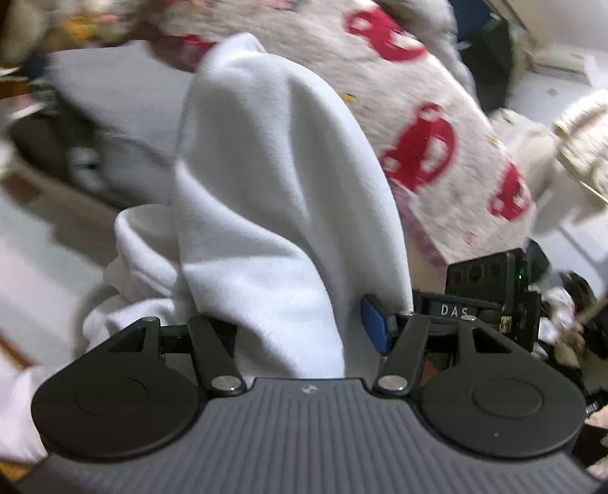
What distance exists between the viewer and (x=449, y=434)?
1.63 inches

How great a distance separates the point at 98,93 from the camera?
0.218 m

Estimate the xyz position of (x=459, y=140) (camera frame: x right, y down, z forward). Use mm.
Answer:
(427, -275, 672)

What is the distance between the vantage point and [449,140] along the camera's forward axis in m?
0.671

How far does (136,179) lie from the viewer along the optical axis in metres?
0.245

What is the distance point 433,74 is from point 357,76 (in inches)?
8.58

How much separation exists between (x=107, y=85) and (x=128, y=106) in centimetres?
4.6

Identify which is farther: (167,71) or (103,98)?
(167,71)

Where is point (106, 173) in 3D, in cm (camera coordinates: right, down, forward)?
(-20.1, -6.6, 22.8)

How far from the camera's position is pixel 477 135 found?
2.182 feet

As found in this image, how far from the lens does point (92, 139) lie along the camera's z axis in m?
0.221

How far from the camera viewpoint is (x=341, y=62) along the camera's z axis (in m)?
0.561

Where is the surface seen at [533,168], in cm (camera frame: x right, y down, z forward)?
(115.7, -36.0, 106.4)

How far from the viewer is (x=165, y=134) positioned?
27.1 centimetres

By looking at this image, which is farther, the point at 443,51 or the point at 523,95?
the point at 523,95

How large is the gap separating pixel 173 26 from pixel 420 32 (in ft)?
2.086

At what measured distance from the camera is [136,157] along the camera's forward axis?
24.4cm

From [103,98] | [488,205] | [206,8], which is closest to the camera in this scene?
[103,98]

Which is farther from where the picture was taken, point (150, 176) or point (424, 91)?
point (424, 91)

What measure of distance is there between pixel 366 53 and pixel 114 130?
0.578 m

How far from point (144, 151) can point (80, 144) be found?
0.079 metres

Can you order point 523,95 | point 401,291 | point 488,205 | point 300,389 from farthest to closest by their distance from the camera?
1. point 523,95
2. point 488,205
3. point 401,291
4. point 300,389
